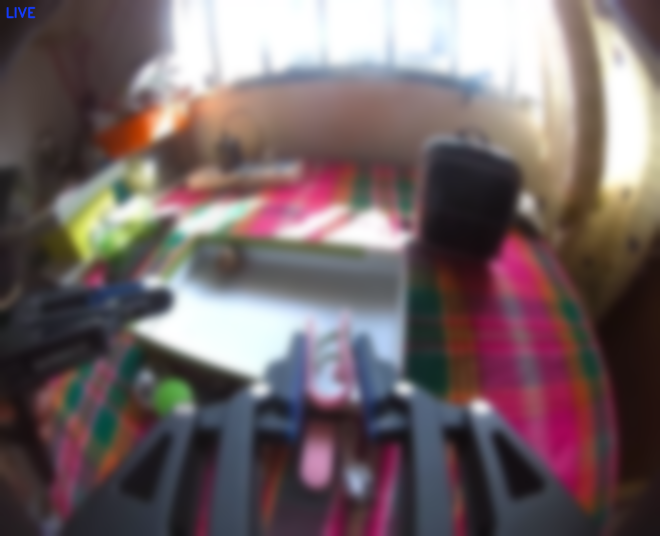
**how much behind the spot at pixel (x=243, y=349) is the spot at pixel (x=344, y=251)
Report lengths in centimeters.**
4.6 cm.

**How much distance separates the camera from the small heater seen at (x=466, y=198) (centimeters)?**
21.8 cm.

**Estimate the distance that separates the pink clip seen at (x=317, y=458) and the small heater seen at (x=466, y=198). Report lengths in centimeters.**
25.4 cm.

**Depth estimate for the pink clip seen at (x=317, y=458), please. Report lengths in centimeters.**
12.3 cm.

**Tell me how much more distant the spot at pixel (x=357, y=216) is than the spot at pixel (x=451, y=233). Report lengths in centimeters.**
9.7 cm.

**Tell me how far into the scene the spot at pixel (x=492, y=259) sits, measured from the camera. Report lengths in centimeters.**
24.7 cm.

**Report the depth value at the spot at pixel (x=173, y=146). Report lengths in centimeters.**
49.5 cm.

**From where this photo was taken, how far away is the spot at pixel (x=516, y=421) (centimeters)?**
13.5 cm.

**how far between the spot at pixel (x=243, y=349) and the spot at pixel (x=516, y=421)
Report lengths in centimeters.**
23.9 cm.

